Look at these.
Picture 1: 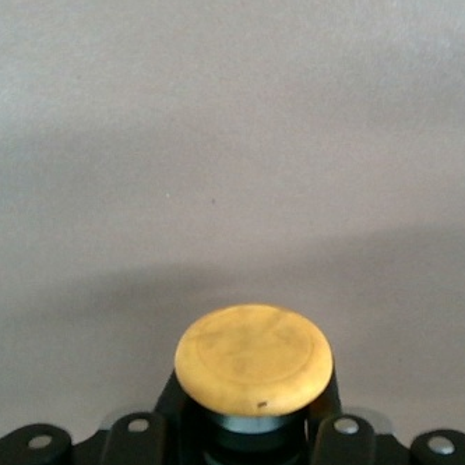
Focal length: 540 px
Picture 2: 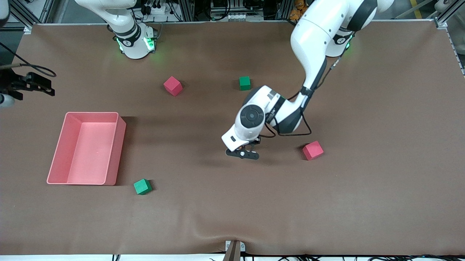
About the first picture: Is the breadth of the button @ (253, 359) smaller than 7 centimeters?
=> Yes.
